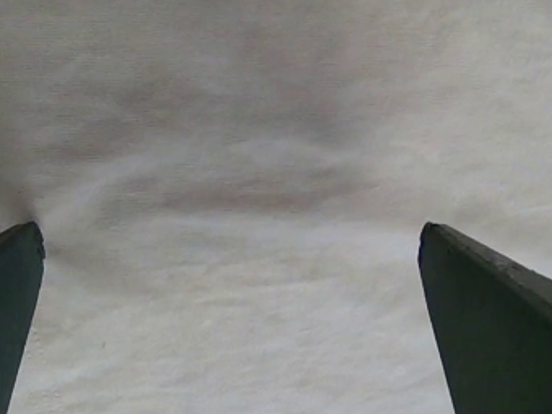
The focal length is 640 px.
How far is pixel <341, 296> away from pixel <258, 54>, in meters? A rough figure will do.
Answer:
0.09 m
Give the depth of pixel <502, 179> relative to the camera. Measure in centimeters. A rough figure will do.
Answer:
19 cm
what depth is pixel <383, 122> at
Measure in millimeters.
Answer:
166 mm
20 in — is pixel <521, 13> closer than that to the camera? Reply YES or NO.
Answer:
YES
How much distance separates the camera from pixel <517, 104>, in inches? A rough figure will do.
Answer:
7 in
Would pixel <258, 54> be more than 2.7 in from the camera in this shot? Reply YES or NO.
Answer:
YES
